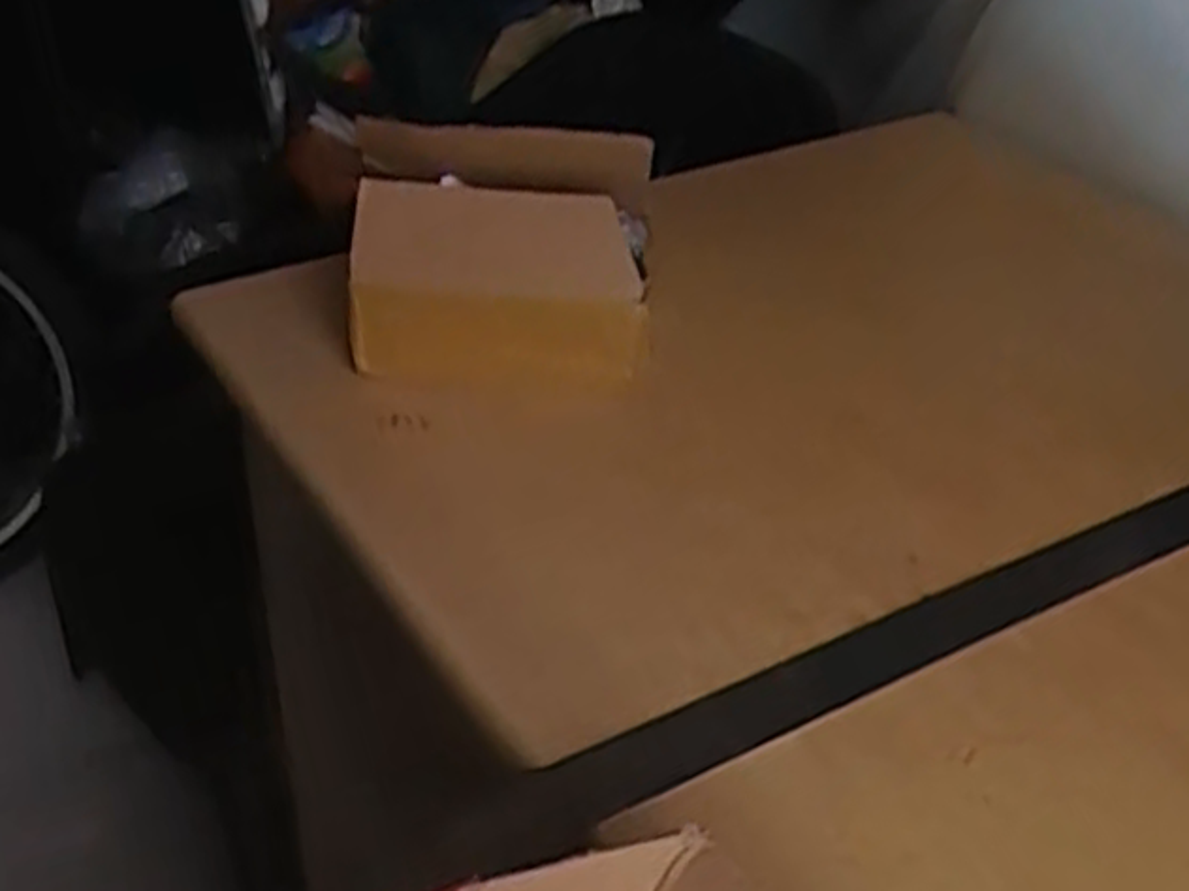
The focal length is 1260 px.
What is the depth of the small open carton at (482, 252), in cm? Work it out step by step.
Edge pixels: (351, 245), (643, 245)
True size ≈ 13.9 cm
Apparent size = 643 − 351 = 292 px
Depth = focal length × true size ÷ apparent size = 1260 × 13.9 ÷ 292 = 60.0 cm
